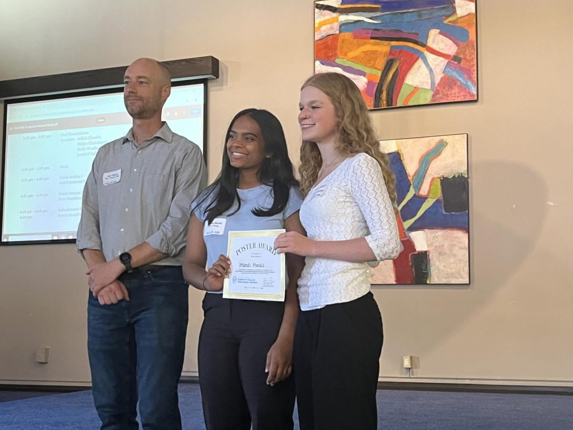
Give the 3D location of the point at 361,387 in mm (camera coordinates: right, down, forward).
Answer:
(184, 422, 1723)

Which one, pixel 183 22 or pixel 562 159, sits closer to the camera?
pixel 562 159

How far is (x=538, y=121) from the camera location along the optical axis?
4386 mm

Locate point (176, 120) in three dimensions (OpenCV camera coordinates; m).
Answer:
(-0.81, -0.70, 5.18)

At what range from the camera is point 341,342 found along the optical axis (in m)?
1.73

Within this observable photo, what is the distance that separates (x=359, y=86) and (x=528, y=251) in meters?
1.53

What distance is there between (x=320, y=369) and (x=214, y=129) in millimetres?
3577

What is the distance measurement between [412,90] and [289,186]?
9.32 feet

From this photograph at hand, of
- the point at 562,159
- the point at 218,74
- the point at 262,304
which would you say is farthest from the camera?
the point at 218,74

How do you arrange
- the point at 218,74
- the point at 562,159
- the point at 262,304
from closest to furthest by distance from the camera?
the point at 262,304 < the point at 562,159 < the point at 218,74

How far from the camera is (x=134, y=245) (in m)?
2.25

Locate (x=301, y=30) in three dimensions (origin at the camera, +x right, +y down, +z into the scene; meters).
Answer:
(0.10, -1.31, 4.98)

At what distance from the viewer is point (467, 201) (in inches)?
176

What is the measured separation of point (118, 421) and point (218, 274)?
2.05 feet

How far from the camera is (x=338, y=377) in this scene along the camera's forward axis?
1.72m

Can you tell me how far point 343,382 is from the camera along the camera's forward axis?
5.64 feet

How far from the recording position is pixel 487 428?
2986 mm

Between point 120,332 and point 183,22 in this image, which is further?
point 183,22

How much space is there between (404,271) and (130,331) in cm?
268

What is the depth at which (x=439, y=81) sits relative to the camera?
180 inches

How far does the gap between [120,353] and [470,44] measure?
325 cm

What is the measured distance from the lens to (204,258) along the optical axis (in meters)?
2.15

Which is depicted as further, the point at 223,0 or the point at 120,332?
the point at 223,0
